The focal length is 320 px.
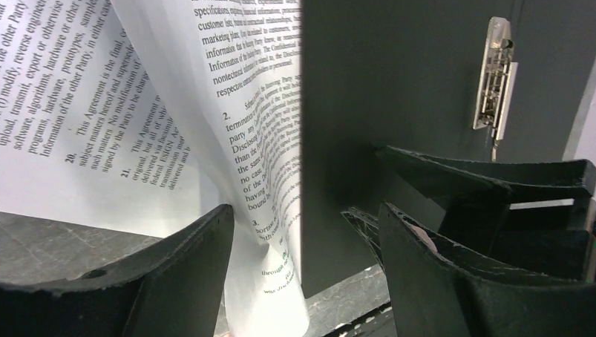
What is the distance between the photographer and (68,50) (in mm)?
124

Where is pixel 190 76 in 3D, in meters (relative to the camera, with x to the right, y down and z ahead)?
(-0.041, -0.035, 0.123)

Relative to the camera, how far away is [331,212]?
0.225 metres

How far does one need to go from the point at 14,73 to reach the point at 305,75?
0.413ft

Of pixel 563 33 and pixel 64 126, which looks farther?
pixel 563 33

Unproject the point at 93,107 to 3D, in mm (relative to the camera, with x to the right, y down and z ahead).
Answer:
(-83, -25, 133)

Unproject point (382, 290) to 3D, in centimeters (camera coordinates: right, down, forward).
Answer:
(7.8, 11.2, 29.0)

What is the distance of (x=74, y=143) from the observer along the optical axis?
133 mm

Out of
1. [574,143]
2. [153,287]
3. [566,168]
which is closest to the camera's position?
[153,287]

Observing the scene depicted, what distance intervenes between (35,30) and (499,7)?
32.6cm

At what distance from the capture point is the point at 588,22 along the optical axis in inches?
15.38

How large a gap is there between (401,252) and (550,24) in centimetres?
37.8

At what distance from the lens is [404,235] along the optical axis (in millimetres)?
107

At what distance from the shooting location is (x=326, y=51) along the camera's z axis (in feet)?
0.613

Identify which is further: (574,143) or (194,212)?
(574,143)

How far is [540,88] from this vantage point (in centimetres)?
36.4

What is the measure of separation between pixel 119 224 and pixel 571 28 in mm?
504

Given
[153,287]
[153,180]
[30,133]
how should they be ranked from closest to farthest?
[153,287] → [30,133] → [153,180]

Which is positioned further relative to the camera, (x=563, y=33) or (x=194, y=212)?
(x=563, y=33)

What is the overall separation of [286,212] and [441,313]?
131mm

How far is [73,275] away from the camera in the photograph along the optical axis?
14.6 cm

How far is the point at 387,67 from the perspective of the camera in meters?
0.217

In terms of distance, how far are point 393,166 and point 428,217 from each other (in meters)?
0.097
